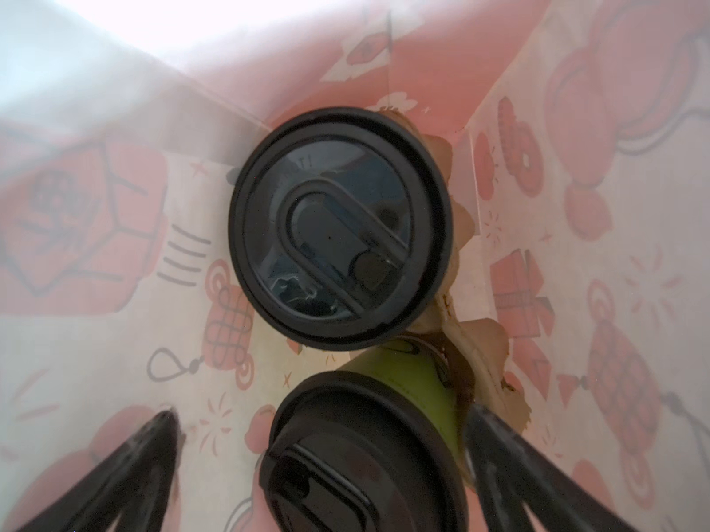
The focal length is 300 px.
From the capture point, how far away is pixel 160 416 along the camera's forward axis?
0.086 metres

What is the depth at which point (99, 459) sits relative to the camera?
96 millimetres

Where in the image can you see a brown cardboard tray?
(489, 359)

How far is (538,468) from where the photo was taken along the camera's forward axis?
2.96 inches

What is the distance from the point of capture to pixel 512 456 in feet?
0.268

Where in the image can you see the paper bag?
(599,230)

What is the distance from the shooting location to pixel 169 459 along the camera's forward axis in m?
0.086

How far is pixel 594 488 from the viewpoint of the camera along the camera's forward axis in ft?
0.578

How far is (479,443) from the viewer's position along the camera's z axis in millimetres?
100

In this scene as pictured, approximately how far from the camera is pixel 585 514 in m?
0.064
